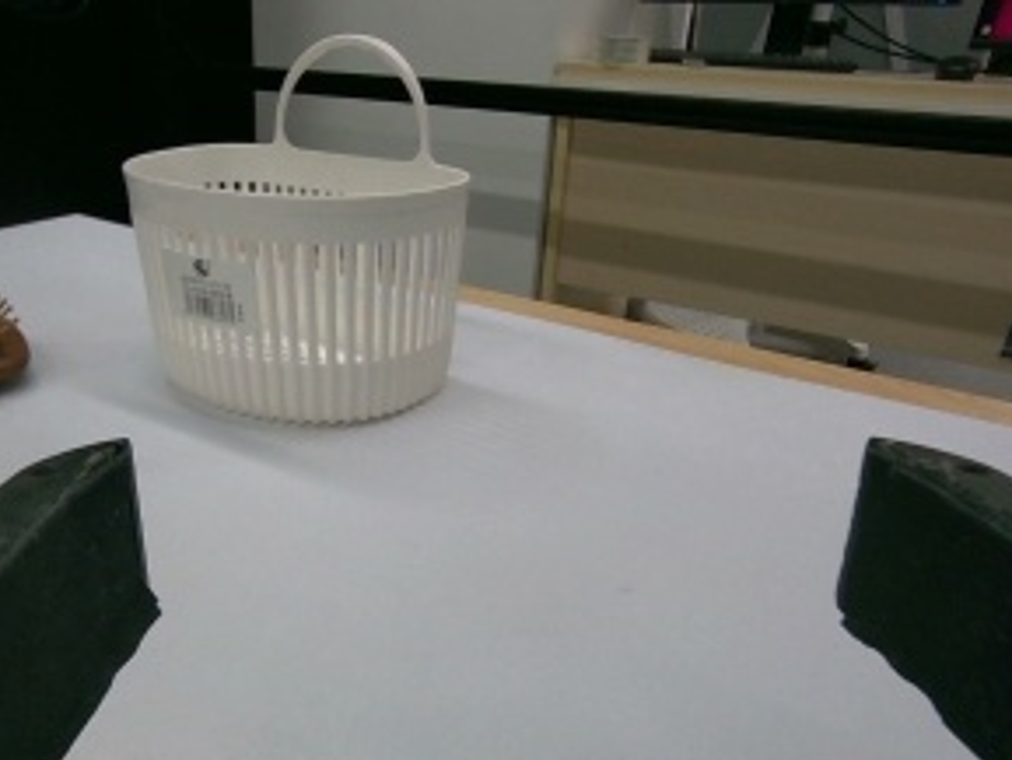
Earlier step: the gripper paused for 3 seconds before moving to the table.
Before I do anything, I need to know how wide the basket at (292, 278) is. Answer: roughly 14.3 centimeters
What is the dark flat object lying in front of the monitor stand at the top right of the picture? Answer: A computer keyboard
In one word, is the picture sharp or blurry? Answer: Blurry
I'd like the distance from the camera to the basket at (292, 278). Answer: roughly 30.2 centimeters
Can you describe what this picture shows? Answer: A white plastic basket with a handle stands on a white-covered table between two dark gripper fingers, with a desk and computer equipment in the background.
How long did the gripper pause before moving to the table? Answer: The gripper paused for 3 seconds.
